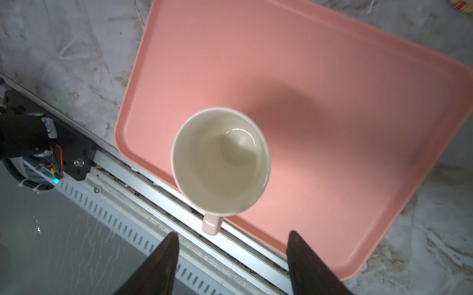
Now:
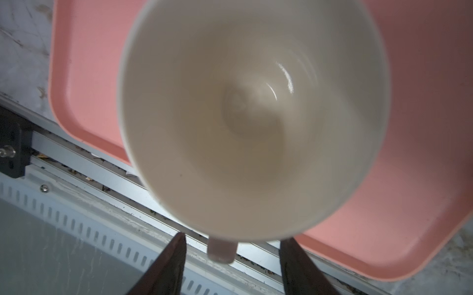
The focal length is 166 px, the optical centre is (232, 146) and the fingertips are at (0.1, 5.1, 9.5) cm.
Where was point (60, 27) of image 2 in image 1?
[129, 90]
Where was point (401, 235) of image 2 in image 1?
[344, 246]
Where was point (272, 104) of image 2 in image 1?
[254, 145]
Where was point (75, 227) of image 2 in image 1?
[111, 221]
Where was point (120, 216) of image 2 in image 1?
[145, 215]
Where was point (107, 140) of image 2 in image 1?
[144, 160]
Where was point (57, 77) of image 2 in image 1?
[121, 118]
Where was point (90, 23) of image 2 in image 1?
[147, 89]
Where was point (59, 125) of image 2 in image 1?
[116, 147]
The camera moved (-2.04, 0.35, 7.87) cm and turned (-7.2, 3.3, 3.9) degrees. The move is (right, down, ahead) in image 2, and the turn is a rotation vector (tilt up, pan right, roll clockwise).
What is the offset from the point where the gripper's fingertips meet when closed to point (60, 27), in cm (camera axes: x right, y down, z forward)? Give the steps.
Same point in image 1: (129, 90)
Lens distortion: small
Without the rotation = (129, 90) rotated by (7.2, -3.3, -3.9) degrees = (105, 71)
Shift in x = 105 - 60 = 45 px
Pixels from centre = 105 - 232 = -127 px
Depth = (focal length · move right - pixels from centre · move ahead) / shift = (166 · (-2.04) - (-127) · 7.87) / 45 = (-338.64 - (-999.49)) / 45 = 660.85 / 45 = 14.7 cm
Right of the camera ≈ -15.3 cm
Down from the camera ≈ -9.8 cm
Offset = (right, down, depth) - fingertips = (-15.3, -9.8, 14.7) - (0.1, 5.1, 9.5) = (-15.4, -14.9, 5.2) cm
If I closed now, would that point be between the fingertips? no
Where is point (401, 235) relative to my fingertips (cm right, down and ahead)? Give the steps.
Same point in image 1: (344, 246)
Lens distortion: small
Without the rotation = (344, 246) rotated by (7.2, -3.3, -3.9) degrees = (330, 210)
Shift in x = 330 - 401 = -71 px
Pixels from centre = 330 - 232 = 98 px
Depth = (focal length · move right - pixels from centre · move ahead) / shift = (166 · (-2.04) - 98 · 7.87) / (-71) = (-338.64 - 771.26) / (-71) = -1109.9 / (-71) = 15.6 cm
Right of the camera ≈ 15.9 cm
Down from the camera ≈ 7.9 cm
Offset = (right, down, depth) - fingertips = (15.9, 7.9, 15.6) - (0.1, 5.1, 9.5) = (15.8, 2.8, 6.1) cm
If I closed now, would that point be between the fingertips? no
